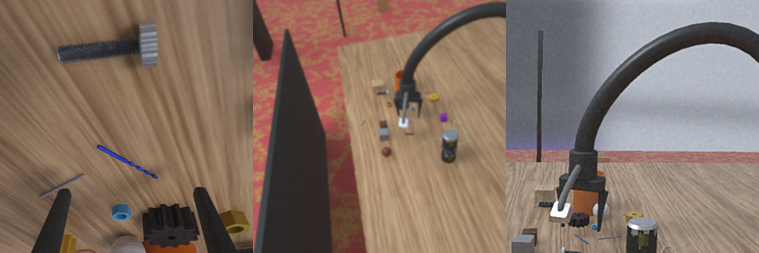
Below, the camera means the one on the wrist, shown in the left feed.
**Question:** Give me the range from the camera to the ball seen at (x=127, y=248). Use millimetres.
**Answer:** 207 mm from the camera.

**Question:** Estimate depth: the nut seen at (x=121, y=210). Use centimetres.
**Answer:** It's roughly 18.2 cm from the lens.

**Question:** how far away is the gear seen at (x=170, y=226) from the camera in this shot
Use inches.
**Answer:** Maybe 6.8 in.

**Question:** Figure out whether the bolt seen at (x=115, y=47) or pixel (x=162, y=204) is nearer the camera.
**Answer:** The bolt seen at (x=115, y=47), I think.

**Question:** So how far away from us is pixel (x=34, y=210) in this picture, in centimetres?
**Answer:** About 19.4 cm.

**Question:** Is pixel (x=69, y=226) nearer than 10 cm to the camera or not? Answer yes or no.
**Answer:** no

